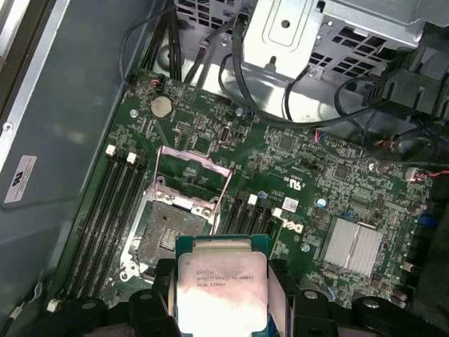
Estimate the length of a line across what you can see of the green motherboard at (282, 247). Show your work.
Actual size ≈ 29.9 cm
Edge pixels: (90, 180), (394, 286)
Size in pixels = sqrt((394 - 90)^2 + (286 - 180)^2) = 322 px
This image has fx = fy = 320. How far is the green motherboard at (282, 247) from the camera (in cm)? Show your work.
Depth = focal length * actual size / size in pixels = 320 * 29.9 / 322 = 29.7 cm
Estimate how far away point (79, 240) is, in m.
0.292
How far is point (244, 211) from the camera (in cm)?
28.9
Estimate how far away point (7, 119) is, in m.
0.154
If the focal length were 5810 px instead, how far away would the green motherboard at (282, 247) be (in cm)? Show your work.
Depth = focal length * actual size / size in pixels = 5810 * 29.9 / 322 = 539.5 cm
